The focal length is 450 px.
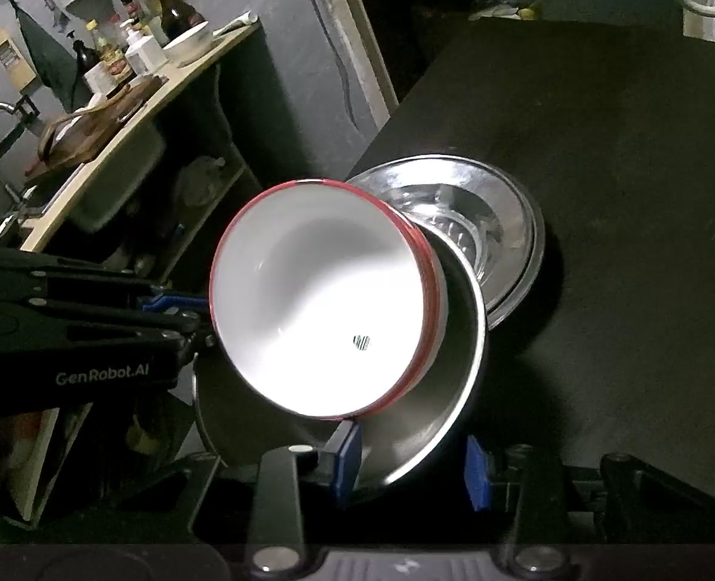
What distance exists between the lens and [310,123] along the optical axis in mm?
1180

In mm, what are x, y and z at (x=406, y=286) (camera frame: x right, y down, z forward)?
(17, -1, 153)

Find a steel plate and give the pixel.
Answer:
[452, 359]

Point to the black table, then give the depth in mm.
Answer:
(675, 262), 230 mm

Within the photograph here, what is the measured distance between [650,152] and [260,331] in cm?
31.9

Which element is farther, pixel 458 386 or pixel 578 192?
pixel 578 192

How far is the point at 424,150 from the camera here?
1.239 feet

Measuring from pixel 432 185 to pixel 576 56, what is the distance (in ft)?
0.921

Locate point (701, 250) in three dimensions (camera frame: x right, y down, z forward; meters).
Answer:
(0.220, -0.030, 0.227)

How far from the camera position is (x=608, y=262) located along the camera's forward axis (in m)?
0.250

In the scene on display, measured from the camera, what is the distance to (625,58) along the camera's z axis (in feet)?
1.238

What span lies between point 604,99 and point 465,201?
201 mm

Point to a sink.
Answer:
(123, 179)

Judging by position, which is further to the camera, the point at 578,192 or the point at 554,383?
the point at 578,192

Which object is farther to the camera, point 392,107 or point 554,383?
point 392,107

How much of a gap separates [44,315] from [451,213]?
25.0 cm

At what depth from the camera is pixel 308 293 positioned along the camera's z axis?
0.567 feet

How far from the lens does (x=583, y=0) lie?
0.868m

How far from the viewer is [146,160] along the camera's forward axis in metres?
0.942

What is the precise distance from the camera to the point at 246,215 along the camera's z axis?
0.525 feet
